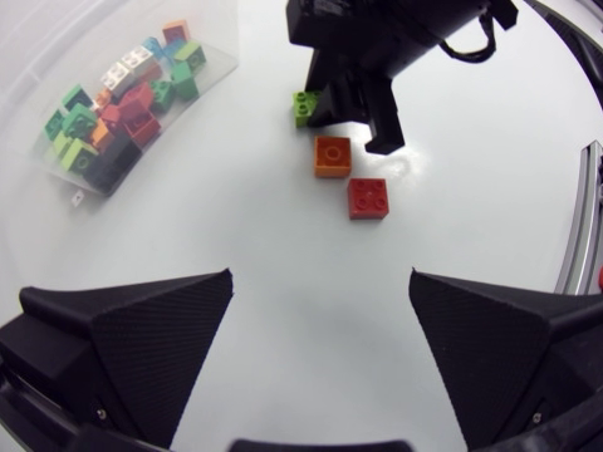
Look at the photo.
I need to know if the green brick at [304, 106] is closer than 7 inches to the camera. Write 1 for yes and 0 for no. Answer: 0
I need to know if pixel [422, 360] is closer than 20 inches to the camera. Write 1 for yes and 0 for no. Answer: 1
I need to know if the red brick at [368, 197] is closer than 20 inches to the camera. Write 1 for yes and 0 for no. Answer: 1
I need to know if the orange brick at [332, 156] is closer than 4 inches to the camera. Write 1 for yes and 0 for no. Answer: 0
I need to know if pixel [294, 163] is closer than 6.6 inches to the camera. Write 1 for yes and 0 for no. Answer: 0
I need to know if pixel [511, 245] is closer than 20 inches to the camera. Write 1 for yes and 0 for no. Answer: 1
